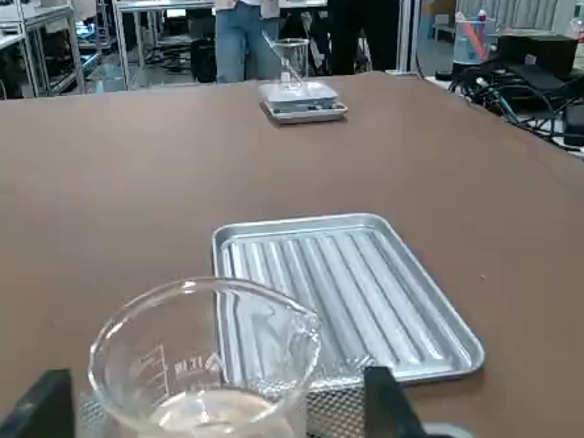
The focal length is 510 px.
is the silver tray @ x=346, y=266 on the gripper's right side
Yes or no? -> yes
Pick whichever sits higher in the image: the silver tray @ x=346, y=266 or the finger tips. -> the silver tray @ x=346, y=266
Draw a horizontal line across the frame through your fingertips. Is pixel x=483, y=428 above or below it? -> below
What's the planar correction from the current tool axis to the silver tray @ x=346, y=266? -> right by 0.103 m, down by 0.059 m
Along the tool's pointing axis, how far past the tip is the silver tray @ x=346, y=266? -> around 0.346 m
